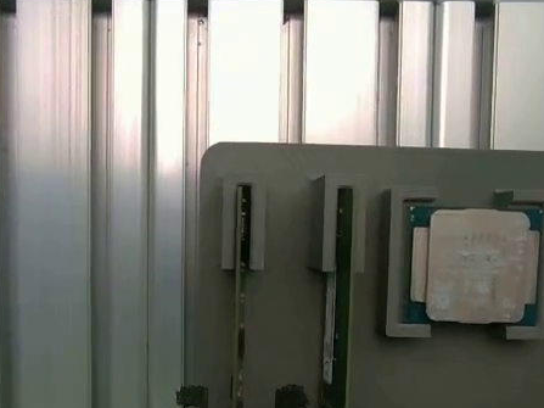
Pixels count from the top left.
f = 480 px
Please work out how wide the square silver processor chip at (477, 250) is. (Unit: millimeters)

39 mm

